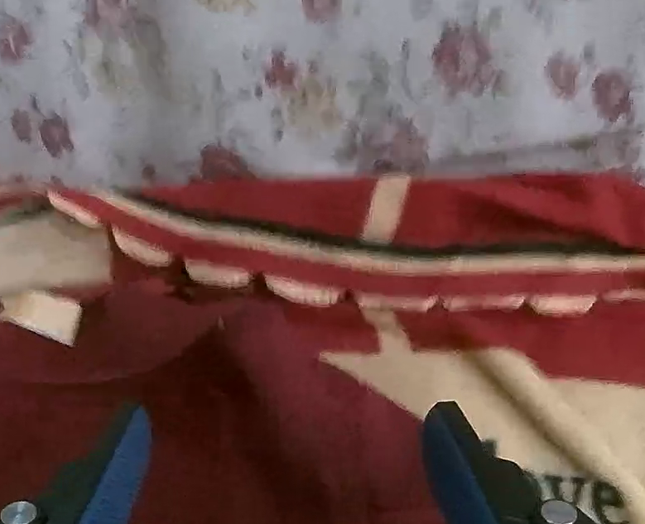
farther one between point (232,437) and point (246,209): Point (246,209).
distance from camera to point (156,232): 0.218 metres.
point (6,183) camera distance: 0.237 metres.
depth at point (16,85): 0.219 metres.
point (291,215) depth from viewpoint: 0.210 metres.
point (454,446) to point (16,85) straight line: 0.258 metres.
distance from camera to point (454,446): 0.095 metres.
